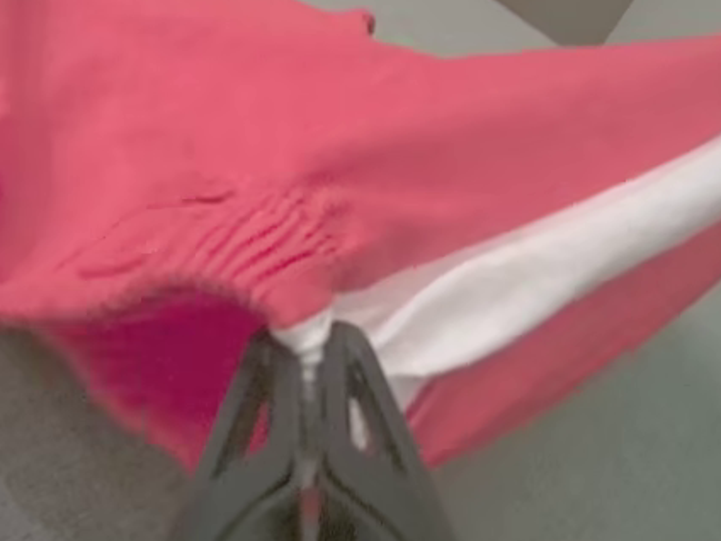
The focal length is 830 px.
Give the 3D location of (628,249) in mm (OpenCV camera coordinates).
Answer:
(47, -4, 149)

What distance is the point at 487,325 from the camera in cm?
13.1

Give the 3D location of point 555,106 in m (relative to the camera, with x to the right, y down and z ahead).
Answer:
(0.041, -0.035, 0.180)

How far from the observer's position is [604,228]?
0.148 metres

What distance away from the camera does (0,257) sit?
0.171 meters

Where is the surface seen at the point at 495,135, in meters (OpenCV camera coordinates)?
(0.027, -0.027, 0.169)

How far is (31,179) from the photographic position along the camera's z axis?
18.8 centimetres

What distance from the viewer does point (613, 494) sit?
0.284 m

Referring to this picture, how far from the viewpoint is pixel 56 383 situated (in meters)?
0.191

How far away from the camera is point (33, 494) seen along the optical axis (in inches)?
6.77

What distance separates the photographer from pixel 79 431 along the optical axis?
18.7 centimetres

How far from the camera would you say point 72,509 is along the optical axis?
17.4cm
